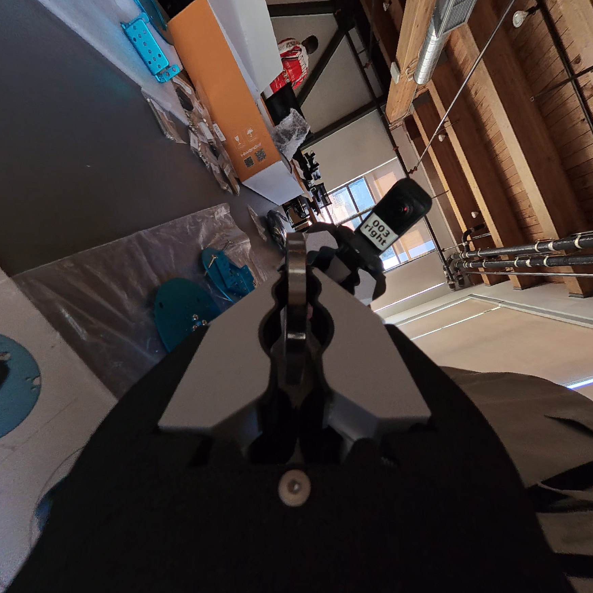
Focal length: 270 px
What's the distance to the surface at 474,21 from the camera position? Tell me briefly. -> The depth of the surface at 474,21 is 310 centimetres.
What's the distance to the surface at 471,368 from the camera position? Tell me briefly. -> The depth of the surface at 471,368 is 290 centimetres.
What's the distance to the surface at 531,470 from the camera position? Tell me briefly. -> The depth of the surface at 531,470 is 25 centimetres.
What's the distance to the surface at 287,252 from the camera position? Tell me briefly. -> The depth of the surface at 287,252 is 14 centimetres.
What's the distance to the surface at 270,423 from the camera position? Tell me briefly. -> The depth of the surface at 270,423 is 8 centimetres.
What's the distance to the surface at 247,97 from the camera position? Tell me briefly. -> The depth of the surface at 247,97 is 47 centimetres.
